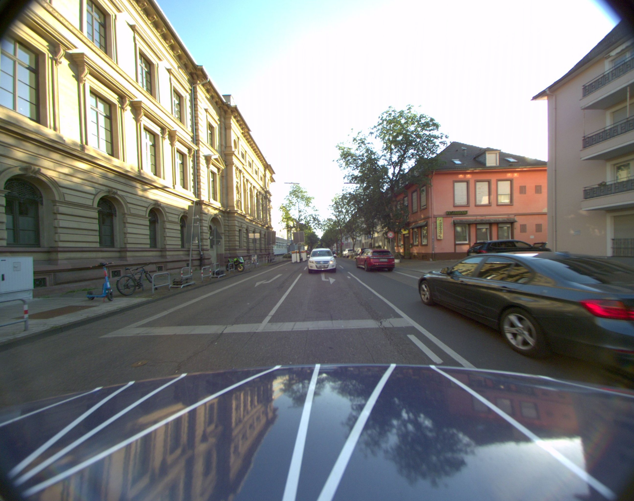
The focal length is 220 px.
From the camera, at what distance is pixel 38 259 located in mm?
8233

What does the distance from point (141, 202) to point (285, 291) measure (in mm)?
10397

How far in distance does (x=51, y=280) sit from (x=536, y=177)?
110 ft

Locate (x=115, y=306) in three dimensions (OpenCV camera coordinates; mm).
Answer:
(-6428, 1691, 7063)

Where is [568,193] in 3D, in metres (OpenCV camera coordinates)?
(15.12, -3.61, 13.46)

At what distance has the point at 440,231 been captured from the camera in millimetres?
20516

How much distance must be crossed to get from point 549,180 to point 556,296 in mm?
17782

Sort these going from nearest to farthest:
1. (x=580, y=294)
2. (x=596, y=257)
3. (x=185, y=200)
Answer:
1. (x=580, y=294)
2. (x=596, y=257)
3. (x=185, y=200)

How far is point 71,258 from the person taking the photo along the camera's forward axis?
354 inches

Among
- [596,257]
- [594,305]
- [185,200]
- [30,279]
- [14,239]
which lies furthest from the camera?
[185,200]

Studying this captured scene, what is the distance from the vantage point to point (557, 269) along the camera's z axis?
304 cm

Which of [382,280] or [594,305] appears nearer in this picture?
[594,305]

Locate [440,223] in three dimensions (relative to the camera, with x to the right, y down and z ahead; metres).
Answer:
(11.26, -2.74, 20.48)

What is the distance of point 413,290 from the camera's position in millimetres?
8541

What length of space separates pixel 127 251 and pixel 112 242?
2.65 ft

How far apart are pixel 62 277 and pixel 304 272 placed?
38.5 ft

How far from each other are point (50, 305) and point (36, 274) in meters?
1.73

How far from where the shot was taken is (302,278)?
13301 mm

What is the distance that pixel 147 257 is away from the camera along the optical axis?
42.6 ft

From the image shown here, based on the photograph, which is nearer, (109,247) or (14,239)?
(14,239)

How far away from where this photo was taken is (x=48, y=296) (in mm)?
8081

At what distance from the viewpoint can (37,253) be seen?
819 centimetres

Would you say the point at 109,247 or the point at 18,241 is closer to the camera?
the point at 18,241
